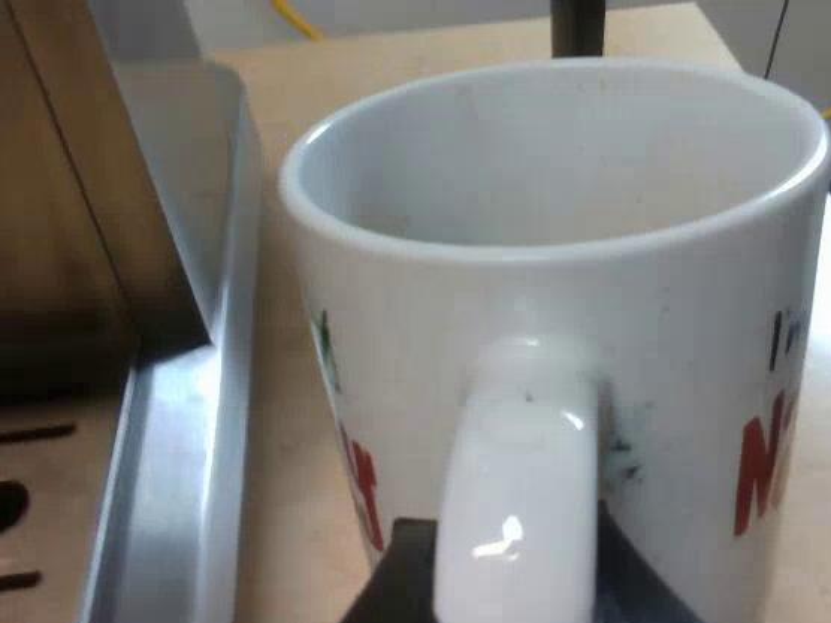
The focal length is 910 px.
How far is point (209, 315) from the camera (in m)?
0.29
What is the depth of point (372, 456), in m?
0.15
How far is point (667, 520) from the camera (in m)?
0.14
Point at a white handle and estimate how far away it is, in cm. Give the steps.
Pixel: (516, 510)
Opposite edges: (437, 523), (597, 532)
Size in pixels = sqrt((597 - 437)**2 + (532 - 523)**2) = 160 px
Actual size ~ 1.7 cm
Depth = focal length * actual size / size in pixels = 910 * 1.7 / 160 = 9.7 cm
